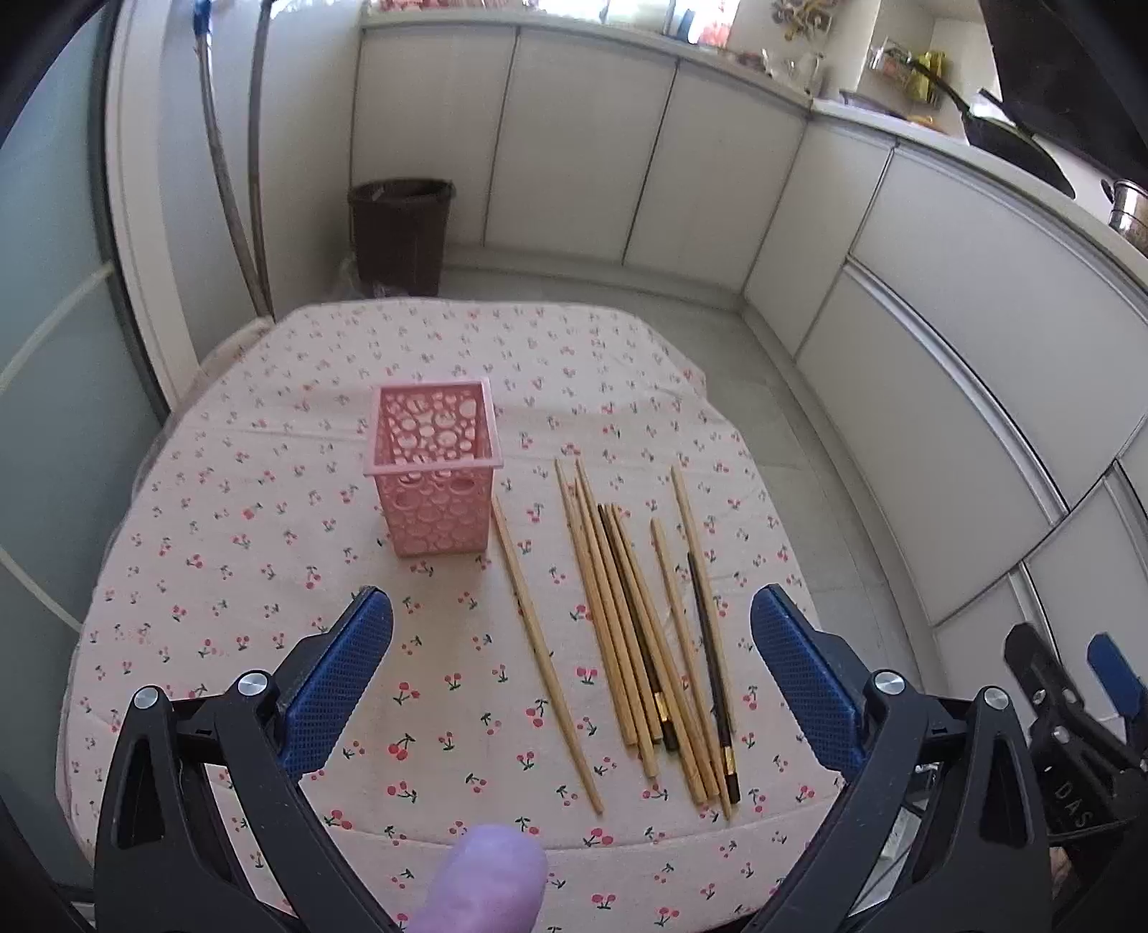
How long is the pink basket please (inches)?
About 4.5 inches, I think.
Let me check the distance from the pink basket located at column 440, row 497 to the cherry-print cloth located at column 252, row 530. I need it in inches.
About 6.9 inches apart.
